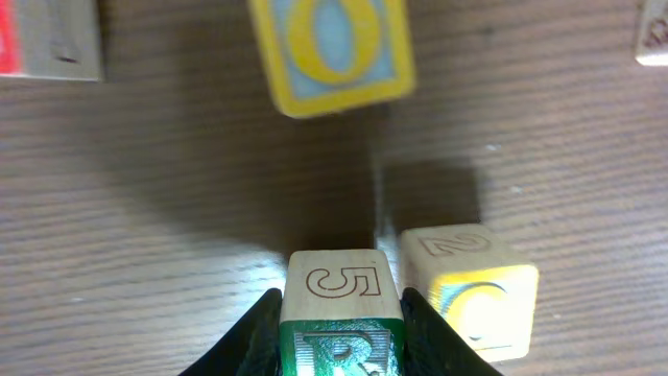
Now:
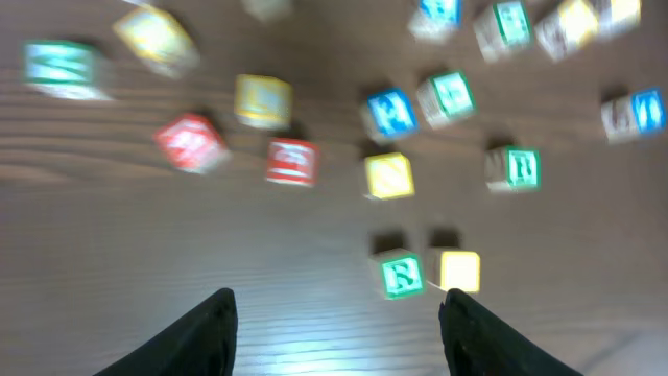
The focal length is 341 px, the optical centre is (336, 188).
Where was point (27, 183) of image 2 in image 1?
out of view
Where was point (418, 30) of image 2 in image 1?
out of view
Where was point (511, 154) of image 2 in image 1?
out of view
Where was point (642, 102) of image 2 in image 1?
out of view
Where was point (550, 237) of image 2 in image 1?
out of view
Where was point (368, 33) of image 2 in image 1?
out of view
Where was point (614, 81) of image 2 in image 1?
out of view
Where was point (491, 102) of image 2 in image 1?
out of view
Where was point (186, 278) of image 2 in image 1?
out of view
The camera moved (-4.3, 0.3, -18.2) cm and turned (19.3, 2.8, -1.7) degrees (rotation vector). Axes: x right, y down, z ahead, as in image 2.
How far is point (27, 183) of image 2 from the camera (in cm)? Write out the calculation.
Same point in image 1: out of view, so can't triangulate
Depth by eye ≈ 24.7 cm
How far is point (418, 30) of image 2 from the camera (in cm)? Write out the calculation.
Same point in image 1: out of view, so can't triangulate
Depth by eye ≈ 29.7 cm
